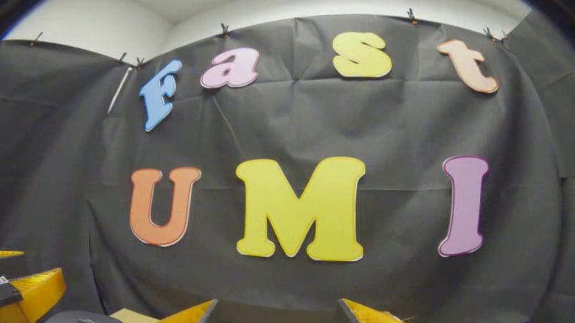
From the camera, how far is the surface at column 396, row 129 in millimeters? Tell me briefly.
640 millimeters.
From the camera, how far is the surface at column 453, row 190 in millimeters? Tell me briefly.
526 millimeters.
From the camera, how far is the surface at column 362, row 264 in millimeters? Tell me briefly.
533 millimeters.
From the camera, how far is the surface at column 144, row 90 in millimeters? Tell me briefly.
1005 millimeters.
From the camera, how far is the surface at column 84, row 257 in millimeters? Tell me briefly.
704 millimeters.
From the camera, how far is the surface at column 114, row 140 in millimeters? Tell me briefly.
935 millimeters.
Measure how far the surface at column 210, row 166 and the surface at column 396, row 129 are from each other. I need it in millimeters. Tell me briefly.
Straight line: 584 millimeters.
